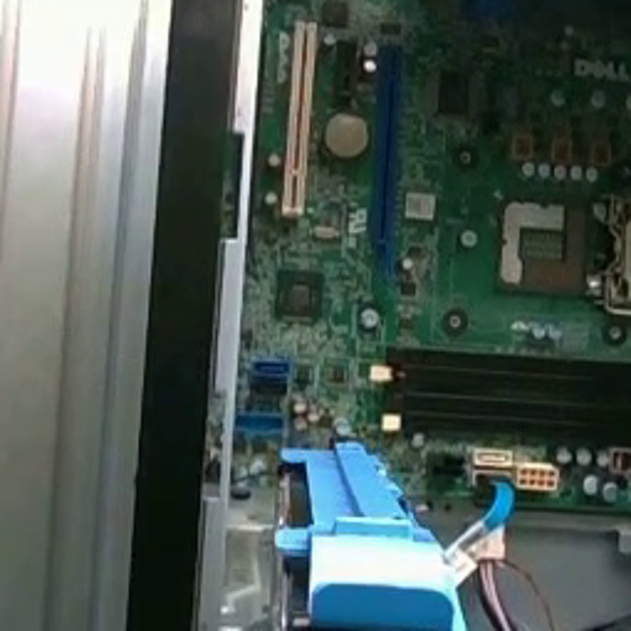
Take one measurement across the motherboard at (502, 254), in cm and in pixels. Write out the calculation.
Real size ≈ 21.9 cm
Opposite edges: (484, 489), (521, 8)
Size in pixels = √((521 − 484)² + (489 − 8)²) = 482 px
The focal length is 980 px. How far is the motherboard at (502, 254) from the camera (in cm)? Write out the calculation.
Depth = focal length × real size / size in pixels = 980 × 21.9 / 482 = 44.5 cm
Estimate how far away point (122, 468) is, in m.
0.452
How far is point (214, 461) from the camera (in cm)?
28.6
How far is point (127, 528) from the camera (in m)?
0.452
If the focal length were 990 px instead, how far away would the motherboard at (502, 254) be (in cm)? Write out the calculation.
Depth = focal length × real size / size in pixels = 990 × 21.9 / 482 = 45.0 cm
